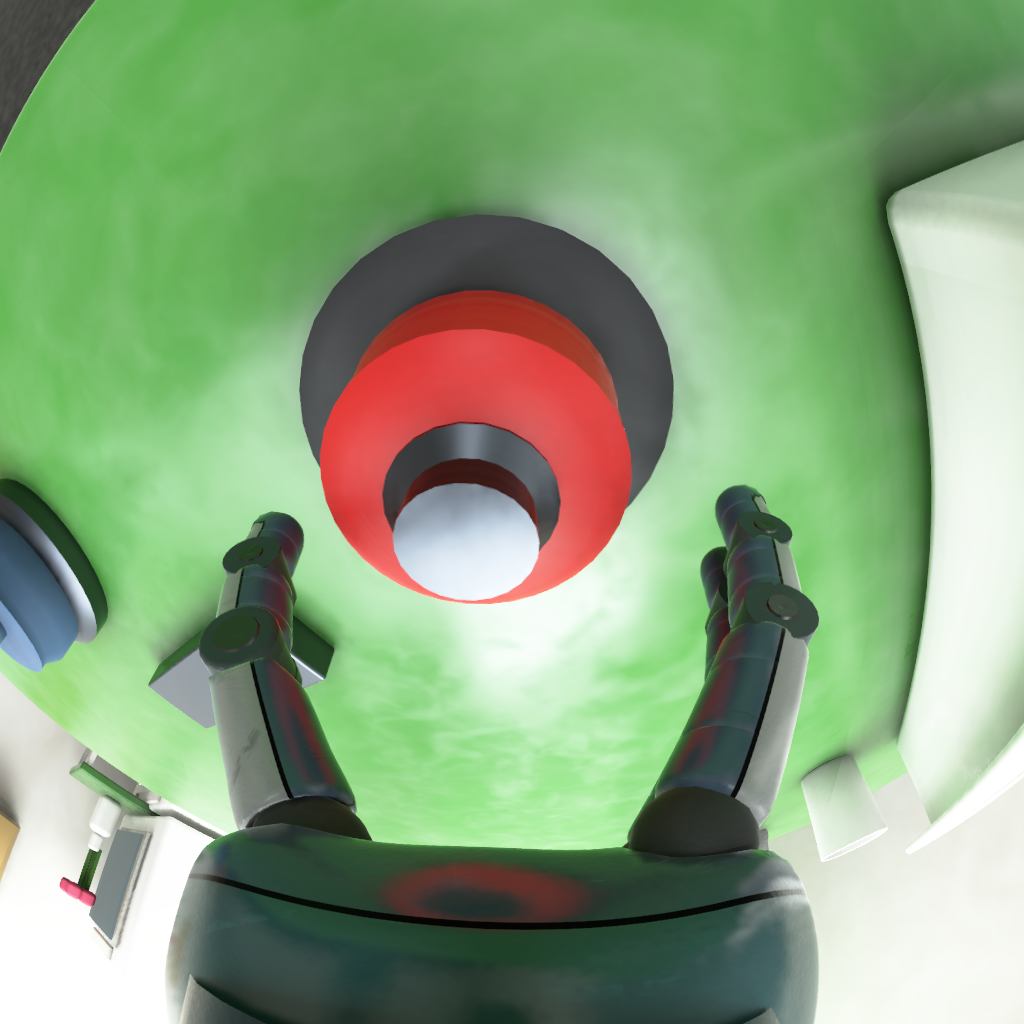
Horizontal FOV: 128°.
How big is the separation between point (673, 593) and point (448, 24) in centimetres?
22.0

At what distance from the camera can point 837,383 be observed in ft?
0.436

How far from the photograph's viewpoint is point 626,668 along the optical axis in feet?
0.702

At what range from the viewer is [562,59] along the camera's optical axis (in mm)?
82

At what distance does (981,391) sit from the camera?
8.8cm

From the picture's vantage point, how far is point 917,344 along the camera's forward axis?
121 mm

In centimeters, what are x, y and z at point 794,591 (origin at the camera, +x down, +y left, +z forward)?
(1.4, -5.1, 7.2)

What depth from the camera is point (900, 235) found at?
89mm

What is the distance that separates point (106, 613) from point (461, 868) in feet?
0.972

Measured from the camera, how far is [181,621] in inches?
7.91

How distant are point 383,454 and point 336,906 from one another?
75 mm

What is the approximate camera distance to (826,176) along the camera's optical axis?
9.3 centimetres

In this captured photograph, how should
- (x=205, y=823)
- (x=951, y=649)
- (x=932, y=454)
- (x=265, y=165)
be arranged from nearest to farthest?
(x=265, y=165), (x=932, y=454), (x=951, y=649), (x=205, y=823)

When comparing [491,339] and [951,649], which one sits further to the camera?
[951,649]

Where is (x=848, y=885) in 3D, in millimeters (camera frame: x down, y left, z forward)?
(1694, -1526, 1182)

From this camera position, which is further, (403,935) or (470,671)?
(470,671)

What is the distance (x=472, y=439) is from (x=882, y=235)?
0.520 ft

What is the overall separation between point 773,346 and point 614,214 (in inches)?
2.63

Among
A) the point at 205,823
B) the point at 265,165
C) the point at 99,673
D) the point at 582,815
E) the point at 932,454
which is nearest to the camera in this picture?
the point at 265,165

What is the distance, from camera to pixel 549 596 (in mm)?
186

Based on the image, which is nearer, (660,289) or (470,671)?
(660,289)

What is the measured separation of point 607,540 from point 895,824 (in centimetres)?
254.1

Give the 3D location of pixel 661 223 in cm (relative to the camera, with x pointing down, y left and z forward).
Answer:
(-8.2, -4.3, 10.9)
